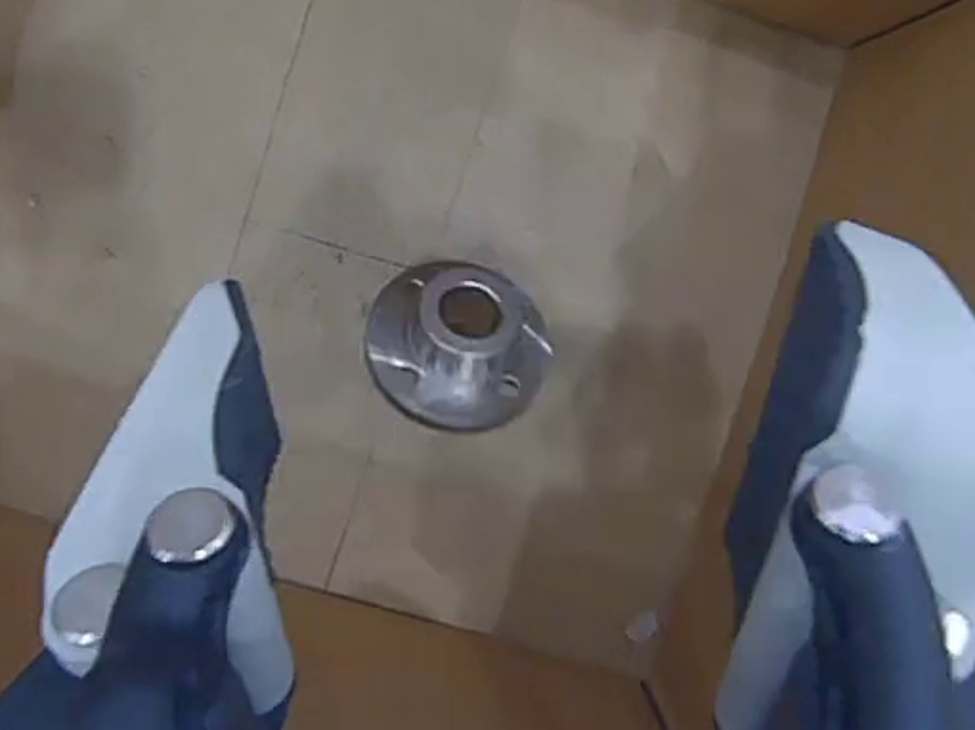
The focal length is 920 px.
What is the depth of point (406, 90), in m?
0.292
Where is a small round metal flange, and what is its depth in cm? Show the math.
Position in the image: (457, 344)
Edges: (367, 317), (545, 376)
Span in pixels = sqrt((545 - 367)**2 + (376 - 317)**2) = 188 px
Actual span ~ 6.1 cm
Depth = focal length * actual span / span in pixels = 920 * 6.1 / 188 = 29.9 cm
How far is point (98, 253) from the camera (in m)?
0.288
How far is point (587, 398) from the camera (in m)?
0.306
